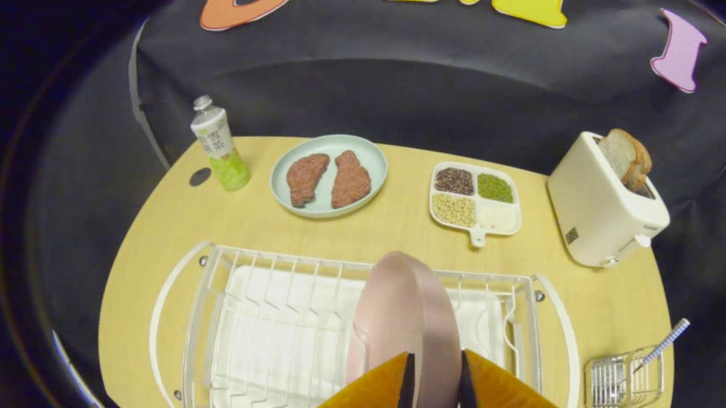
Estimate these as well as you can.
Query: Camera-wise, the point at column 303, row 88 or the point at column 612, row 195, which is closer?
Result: point at column 612, row 195
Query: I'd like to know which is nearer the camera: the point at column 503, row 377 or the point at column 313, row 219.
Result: point at column 503, row 377
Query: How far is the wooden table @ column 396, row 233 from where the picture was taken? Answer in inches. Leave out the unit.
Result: 16.2
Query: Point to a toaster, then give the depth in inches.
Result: column 605, row 200, 10.3 inches
